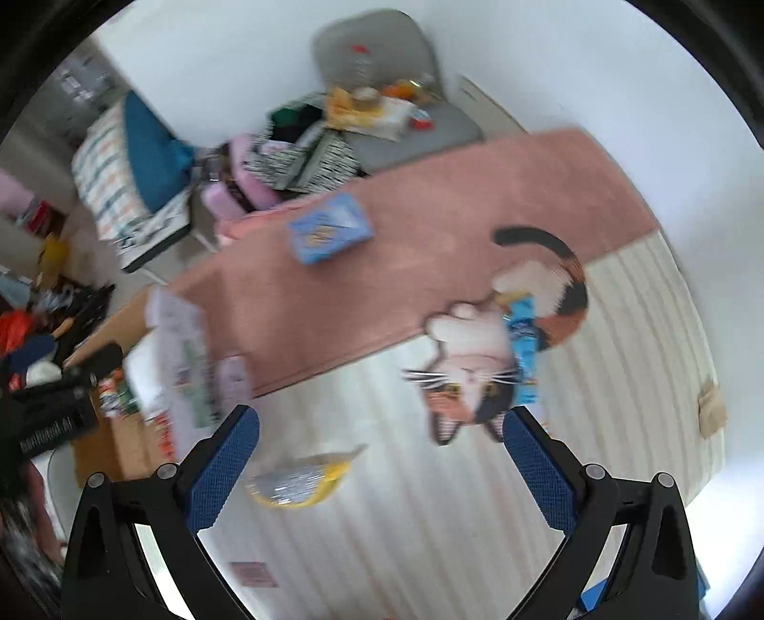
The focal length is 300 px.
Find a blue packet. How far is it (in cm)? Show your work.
Pixel: (338, 224)
Opposite edges: (291, 244), (363, 211)
Apparent span = √((363 − 291)² + (244 − 211)²) = 79 px
Physical span ≈ 9.9 cm
Depth = focal length × physical span ÷ apparent span = 300 × 9.9 ÷ 79 = 37.6 cm
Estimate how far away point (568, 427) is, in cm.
27.9
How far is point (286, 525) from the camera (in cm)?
29.7
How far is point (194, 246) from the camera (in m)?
1.346
